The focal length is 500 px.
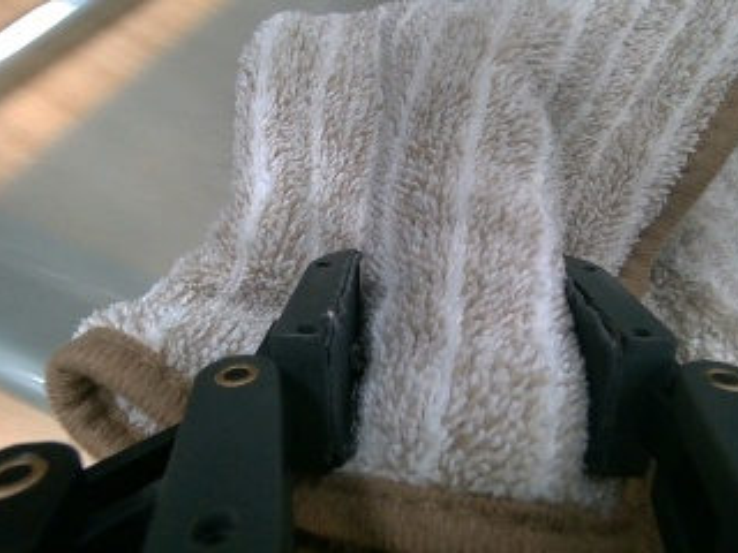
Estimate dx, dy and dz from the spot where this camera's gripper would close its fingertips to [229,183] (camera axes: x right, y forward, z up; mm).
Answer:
(-54, 22, 31)

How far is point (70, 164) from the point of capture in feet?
0.434

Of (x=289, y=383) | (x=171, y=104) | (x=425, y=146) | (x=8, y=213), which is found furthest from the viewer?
(x=171, y=104)

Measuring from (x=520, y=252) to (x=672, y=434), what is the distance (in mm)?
38

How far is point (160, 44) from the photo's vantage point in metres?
0.160

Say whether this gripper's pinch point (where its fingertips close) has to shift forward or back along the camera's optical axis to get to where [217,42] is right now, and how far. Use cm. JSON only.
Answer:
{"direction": "forward", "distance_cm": 5.3}

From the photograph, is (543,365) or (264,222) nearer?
(543,365)

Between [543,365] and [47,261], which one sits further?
[47,261]

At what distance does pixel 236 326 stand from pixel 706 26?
11.5cm

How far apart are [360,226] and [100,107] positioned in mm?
93

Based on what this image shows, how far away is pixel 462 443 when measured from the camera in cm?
7.4

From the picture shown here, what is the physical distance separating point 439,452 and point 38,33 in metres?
0.169

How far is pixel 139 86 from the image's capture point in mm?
150

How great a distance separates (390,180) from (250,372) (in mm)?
47

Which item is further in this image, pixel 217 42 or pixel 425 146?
pixel 217 42

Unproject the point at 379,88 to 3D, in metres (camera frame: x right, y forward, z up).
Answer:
(0.002, 0.106, 0.040)

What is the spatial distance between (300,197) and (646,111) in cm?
7.6

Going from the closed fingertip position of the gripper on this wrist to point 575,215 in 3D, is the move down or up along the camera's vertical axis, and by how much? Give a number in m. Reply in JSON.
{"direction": "up", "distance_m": 0.020}

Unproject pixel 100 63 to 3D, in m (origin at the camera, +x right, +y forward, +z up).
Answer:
(-0.078, 0.153, 0.063)

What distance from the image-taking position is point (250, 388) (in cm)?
6.6

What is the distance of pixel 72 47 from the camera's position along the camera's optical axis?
155 mm

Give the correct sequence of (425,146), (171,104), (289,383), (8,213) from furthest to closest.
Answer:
(171,104) > (8,213) > (425,146) > (289,383)

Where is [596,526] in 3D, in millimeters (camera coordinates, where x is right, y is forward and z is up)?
(33, 70, -36)

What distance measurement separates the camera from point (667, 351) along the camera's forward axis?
68 mm

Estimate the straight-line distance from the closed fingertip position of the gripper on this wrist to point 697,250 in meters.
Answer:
0.066

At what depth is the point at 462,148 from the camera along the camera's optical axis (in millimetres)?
96

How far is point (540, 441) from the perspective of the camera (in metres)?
0.073
